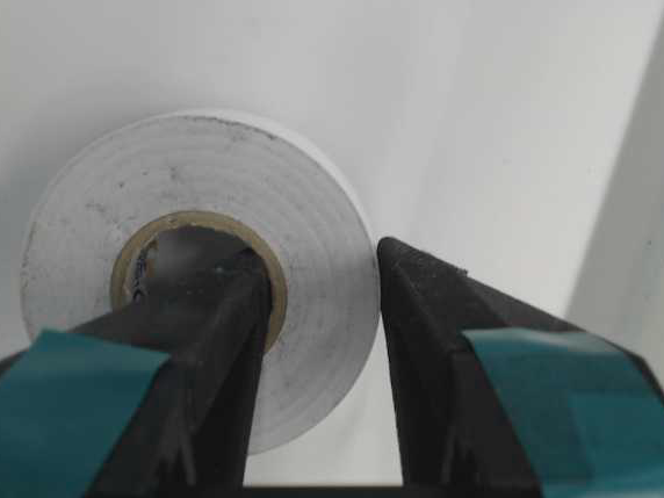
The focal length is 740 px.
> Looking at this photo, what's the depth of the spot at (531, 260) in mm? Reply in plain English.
The spot at (531, 260) sits 178 millimeters from the camera.
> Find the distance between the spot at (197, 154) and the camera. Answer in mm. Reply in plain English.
The camera is separated from the spot at (197, 154) by 133 millimeters.
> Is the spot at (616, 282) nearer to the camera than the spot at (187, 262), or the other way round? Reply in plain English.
Of the spot at (187, 262) and the spot at (616, 282), nearest the camera position is the spot at (187, 262).
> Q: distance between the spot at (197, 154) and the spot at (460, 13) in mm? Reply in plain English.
Going straight from the spot at (197, 154) to the spot at (460, 13) covers 75 millimeters.
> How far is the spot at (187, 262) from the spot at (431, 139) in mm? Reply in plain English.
The 3D distance between the spot at (187, 262) and the spot at (431, 139) comes to 64 millimeters.
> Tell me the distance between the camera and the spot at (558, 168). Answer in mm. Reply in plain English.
The spot at (558, 168) lies at roughly 175 millimeters from the camera.
